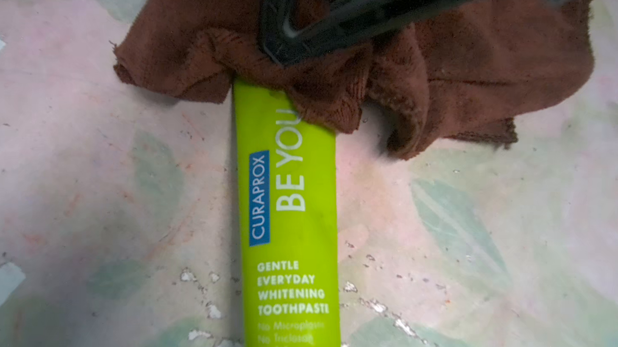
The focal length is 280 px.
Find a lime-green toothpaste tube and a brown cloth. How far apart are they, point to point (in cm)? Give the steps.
Lime-green toothpaste tube: at (287, 172), depth ≈ 9.4 cm
Brown cloth: at (496, 59), depth ≈ 11.4 cm
Difference in the image plane ≈ 9.5 cm
Depth difference = 11.4 − 9.4 = 2.0 cm
Distance = √(difference in the image plane² + depth difference²) = √(9.5² + 2.0²) = 9.7 cm
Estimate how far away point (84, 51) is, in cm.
11.8
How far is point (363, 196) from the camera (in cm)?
11.6
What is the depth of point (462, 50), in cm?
11.3
